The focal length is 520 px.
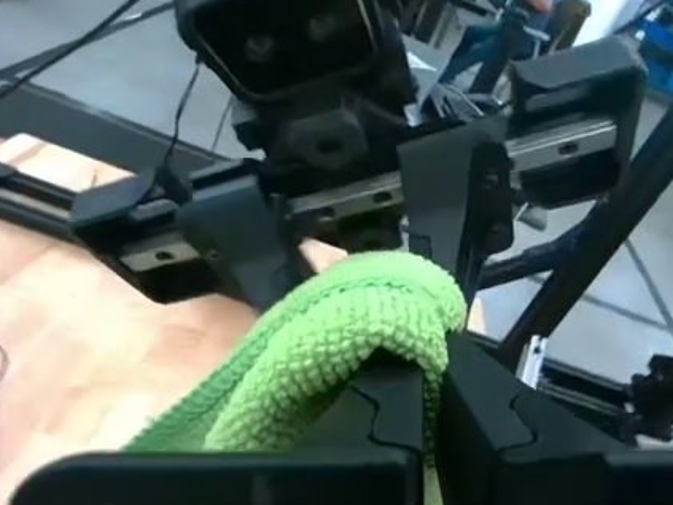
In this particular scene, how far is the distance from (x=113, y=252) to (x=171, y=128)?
2676 mm

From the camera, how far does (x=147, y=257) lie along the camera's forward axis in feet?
0.617

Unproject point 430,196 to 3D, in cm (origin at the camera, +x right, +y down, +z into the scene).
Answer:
(2.7, -1.6, 14.6)

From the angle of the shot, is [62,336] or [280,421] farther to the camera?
[62,336]

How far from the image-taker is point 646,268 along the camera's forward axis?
9.750ft

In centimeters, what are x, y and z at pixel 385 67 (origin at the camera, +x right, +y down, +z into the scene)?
(1.6, -5.8, 16.1)

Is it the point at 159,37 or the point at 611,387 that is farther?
the point at 159,37

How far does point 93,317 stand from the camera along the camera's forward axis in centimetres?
57.5

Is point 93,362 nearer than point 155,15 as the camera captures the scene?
Yes

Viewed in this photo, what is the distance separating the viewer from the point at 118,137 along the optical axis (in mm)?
2470

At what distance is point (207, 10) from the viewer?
0.446 ft

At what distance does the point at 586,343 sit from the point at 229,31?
244.4 centimetres

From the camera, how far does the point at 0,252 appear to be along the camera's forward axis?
606 mm

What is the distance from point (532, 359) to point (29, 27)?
11.028 feet

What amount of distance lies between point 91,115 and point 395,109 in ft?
8.901

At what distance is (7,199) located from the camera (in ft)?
2.138

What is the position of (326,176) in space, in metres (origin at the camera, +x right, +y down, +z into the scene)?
(-0.003, -0.026, 0.176)

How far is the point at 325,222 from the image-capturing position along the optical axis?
18.4cm

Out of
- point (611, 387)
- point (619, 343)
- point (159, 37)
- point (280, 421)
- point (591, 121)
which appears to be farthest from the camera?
point (159, 37)

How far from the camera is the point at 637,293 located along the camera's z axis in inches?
107.41

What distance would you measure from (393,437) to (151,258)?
0.150 meters

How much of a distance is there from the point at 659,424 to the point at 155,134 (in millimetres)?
2477

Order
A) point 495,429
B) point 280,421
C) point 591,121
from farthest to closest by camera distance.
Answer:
point 591,121
point 280,421
point 495,429
